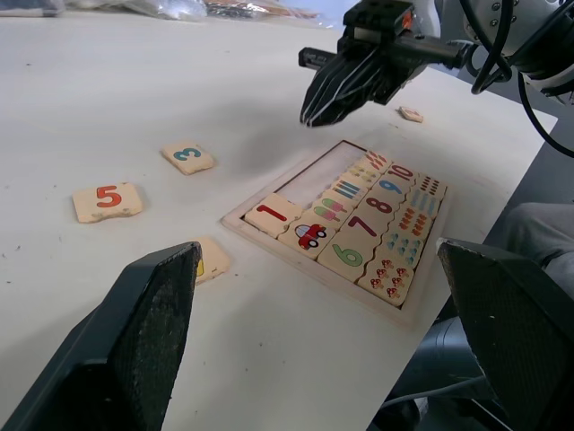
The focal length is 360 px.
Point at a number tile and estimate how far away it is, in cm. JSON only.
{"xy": [96, 204], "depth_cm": 21.3}
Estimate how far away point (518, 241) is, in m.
1.019
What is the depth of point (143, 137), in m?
0.289
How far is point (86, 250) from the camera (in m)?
0.188
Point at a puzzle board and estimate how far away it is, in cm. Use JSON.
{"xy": [355, 219], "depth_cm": 25.9}
